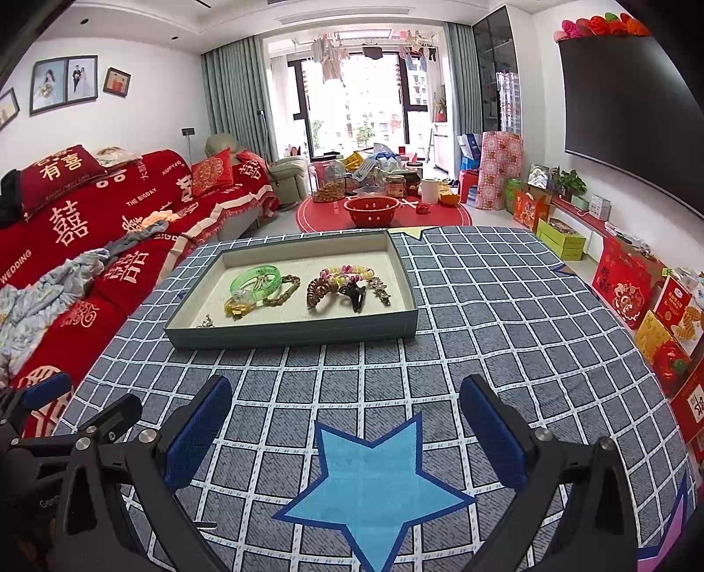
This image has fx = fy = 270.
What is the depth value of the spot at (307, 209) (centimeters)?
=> 113.3 centimeters.
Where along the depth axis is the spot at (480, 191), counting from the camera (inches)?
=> 87.1 inches.
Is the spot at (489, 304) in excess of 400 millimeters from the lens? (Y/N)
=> N.
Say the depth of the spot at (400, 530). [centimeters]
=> 12.7 centimeters.
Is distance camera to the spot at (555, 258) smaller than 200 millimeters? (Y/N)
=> N.
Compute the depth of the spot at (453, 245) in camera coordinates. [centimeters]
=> 44.4 centimeters.
